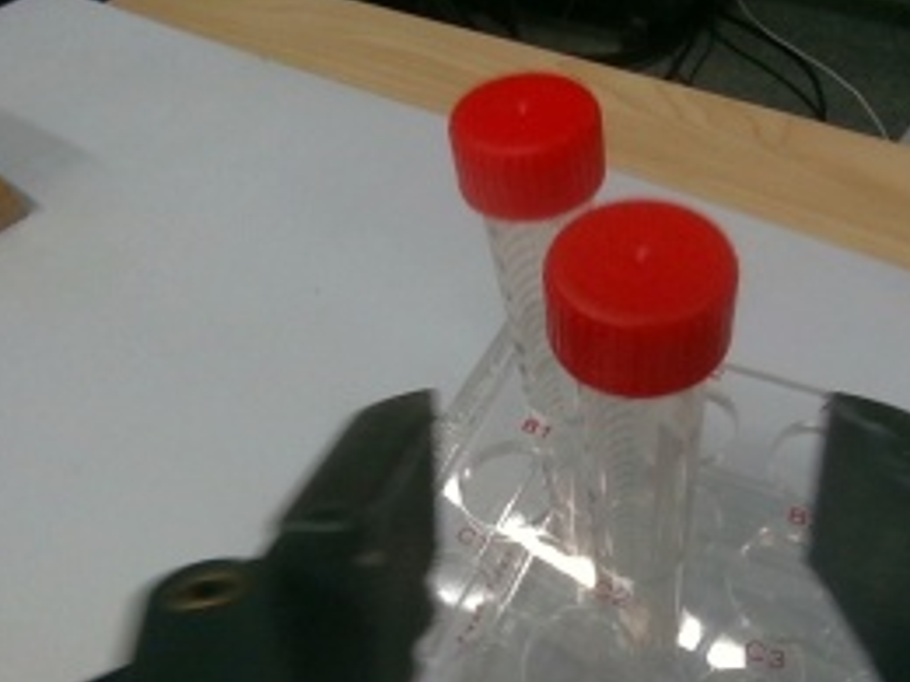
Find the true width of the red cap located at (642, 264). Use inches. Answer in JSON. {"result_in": 0.7}
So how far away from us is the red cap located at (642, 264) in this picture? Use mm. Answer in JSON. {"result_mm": 78}
